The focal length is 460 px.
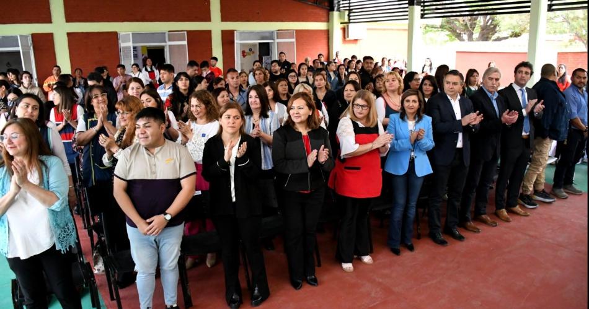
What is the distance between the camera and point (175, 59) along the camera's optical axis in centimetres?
1420

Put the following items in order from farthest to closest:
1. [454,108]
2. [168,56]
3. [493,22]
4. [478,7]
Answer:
[493,22]
[168,56]
[478,7]
[454,108]

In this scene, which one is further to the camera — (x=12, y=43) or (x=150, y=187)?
(x=12, y=43)

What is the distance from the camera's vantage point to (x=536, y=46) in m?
9.65

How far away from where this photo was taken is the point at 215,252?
4.27 metres

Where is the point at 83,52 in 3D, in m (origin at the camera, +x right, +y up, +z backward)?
(-5.94, 2.86, -12.84)

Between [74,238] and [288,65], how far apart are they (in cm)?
1016

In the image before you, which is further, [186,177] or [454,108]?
[454,108]

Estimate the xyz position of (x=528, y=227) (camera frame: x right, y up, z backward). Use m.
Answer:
(2.60, -0.81, -5.06)

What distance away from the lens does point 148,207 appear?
3.06 m

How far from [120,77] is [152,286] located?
940cm

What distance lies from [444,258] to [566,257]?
1147 millimetres

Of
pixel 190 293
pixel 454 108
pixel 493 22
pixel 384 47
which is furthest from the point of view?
pixel 493 22

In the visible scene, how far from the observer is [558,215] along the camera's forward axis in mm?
5414

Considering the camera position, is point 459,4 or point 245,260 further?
point 459,4

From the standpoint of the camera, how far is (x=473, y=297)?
3.66m

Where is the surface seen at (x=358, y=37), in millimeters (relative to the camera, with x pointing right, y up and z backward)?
(2412, 4448, -17312)

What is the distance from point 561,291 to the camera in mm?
3744

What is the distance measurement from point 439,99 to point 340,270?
1.93m

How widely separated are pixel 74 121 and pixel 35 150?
208 cm

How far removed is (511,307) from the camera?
3518mm

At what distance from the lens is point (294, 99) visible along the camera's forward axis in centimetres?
362

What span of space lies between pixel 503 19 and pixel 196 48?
19673 millimetres
